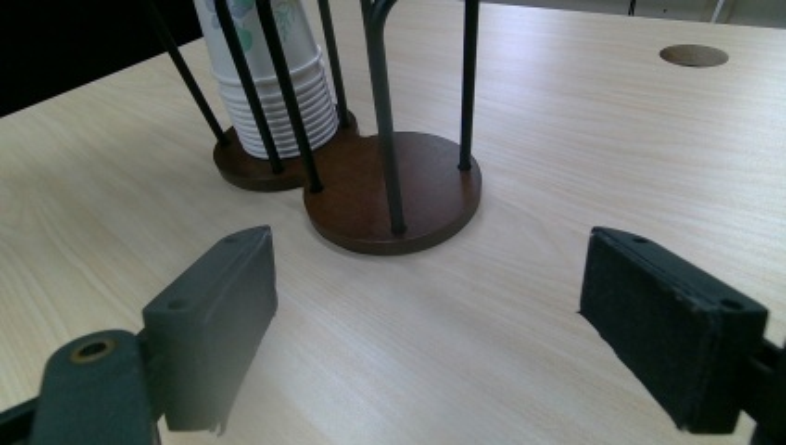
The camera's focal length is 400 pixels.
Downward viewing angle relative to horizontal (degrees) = 43
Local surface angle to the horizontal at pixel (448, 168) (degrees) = 0
